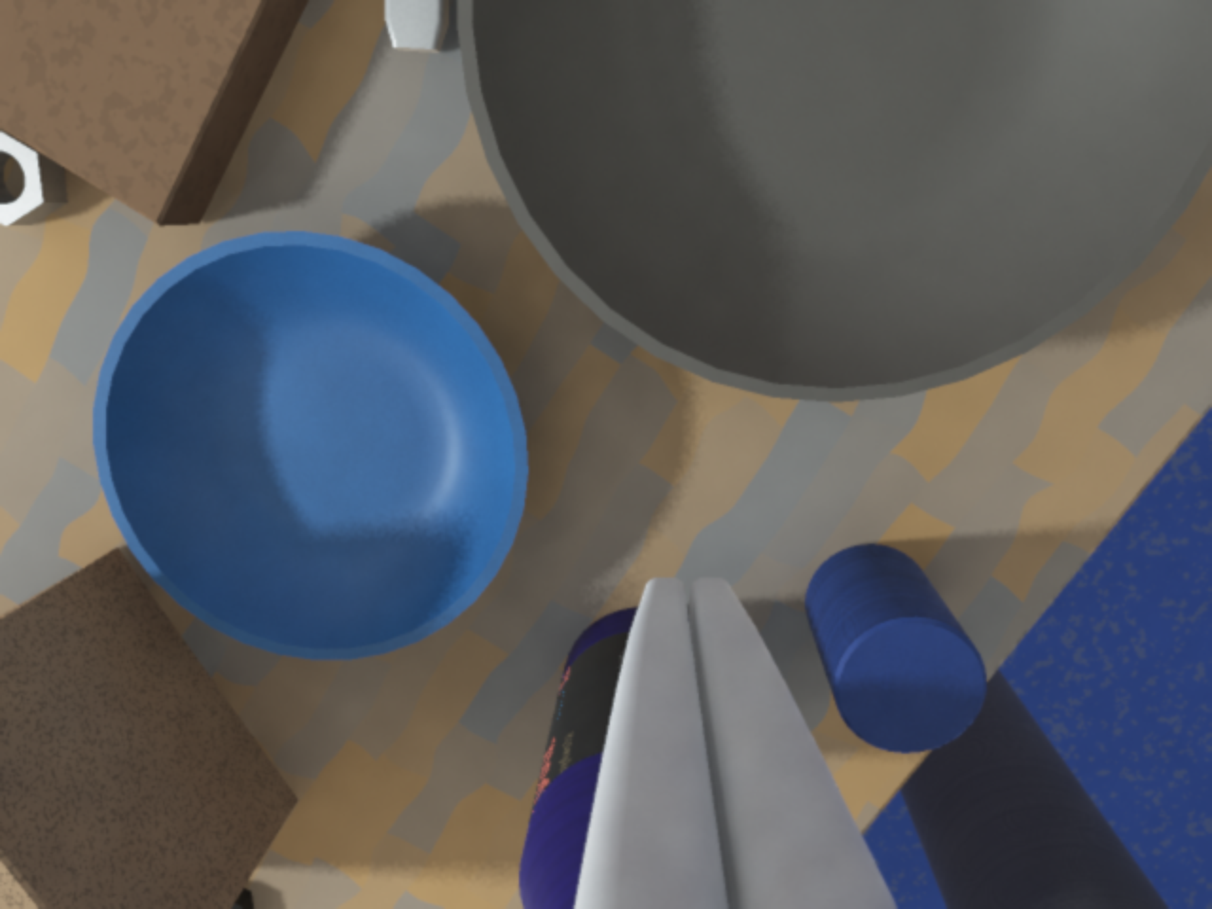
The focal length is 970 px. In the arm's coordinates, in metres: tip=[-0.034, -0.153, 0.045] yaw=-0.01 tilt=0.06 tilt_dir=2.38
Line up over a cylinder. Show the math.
Cylinder: at (892, 650)
Going straight down, the gripper lands at: (680, 484)
Error right in the picture ≈ 0.044 m
Error up in the picture ≈ -0.022 m
Picture right, in the arm's axes = (cos(yaw), sin(yaw)) = (cos(-0.01), sin(-0.01)) = (1.000, -0.010)
Picture up, in the arm's axes = (-sin(yaw), cos(yaw)) = (0.010, 1.000)
Move = error right · picture right + error up · picture up = 0.044 · (1.000, -0.010) + (-0.022) · (0.010, 1.000) = (0.044, -0.022) m
Goal = tip + move = (-0.034, -0.153) + (0.044, -0.022) = (0.010, -0.175) m
Length of the move = √(0.044² + (-0.022)²) = 0.049 m
Lined up to begin with (within 0.02 m)? 0.049 ≥ 0.02, so no
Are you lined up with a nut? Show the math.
Nut: at (36, 186)
Going straight down, the gripper lands at: (680, 484)
Error right in the picture ≈ -0.152 m
Error up in the picture ≈ 0.073 m
Picture right, in the arm's axes = (cos(yaw), sin(yaw)) = (cos(-0.01), sin(-0.01)) = (1.000, -0.010)
Picture up, in the arm's axes = (-sin(yaw), cos(yaw)) = (0.010, 1.000)
Move = error right · picture right + error up · picture up = -0.152 · (1.000, -0.010) + 0.073 · (0.010, 1.000) = (-0.151, 0.075) m
Goal = tip + move = (-0.034, -0.153) + (-0.151, 0.075) = (-0.185, -0.078) m
Length of the move = √((-0.151)² + 0.075²) = 0.169 m
Lined up (within 0.02 m)? 0.169 ≥ 0.02, so no
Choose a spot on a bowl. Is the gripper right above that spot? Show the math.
Bowl: at (841, 171)
Going straight down, the gripper lands at: (680, 484)
Error right in the picture ≈ 0.035 m
Error up in the picture ≈ 0.076 m
Picture right, in the arm's axes = (cos(yaw), sin(yaw)) = (cos(-0.01), sin(-0.01)) = (1.000, -0.010)
Picture up, in the arm's axes = (-sin(yaw), cos(yaw)) = (0.010, 1.000)
Move = error right · picture right + error up · picture up = 0.035 · (1.000, -0.010) + 0.076 · (0.010, 1.000) = (0.036, 0.076) m
Goal = tip + move = (-0.034, -0.153) + (0.036, 0.076) = (0.002, -0.077) m
Length of the move = √(0.036² + 0.076²) = 0.084 m
Lined up (within 0.02 m)? 0.084 ≥ 0.02, so no
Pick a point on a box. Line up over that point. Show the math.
Box: at (122, 758)
Going straight down, the gripper lands at: (680, 484)
Error right in the picture ≈ -0.129 m
Error up in the picture ≈ -0.055 m
Picture right, in the arm's axes = (cos(yaw), sin(yaw)) = (cos(-0.01), sin(-0.01)) = (1.000, -0.010)
Picture up, in the arm's axes = (-sin(yaw), cos(yaw)) = (0.010, 1.000)
Move = error right · picture right + error up · picture up = -0.129 · (1.000, -0.010) + (-0.055) · (0.010, 1.000) = (-0.130, -0.054) m
Goal = tip + move = (-0.034, -0.153) + (-0.130, -0.054) = (-0.164, -0.207) m
Length of the move = √((-0.130)² + (-0.054)²) = 0.141 m
Lined up to begin with (within 0.02 m)? 0.141 ≥ 0.02, so no
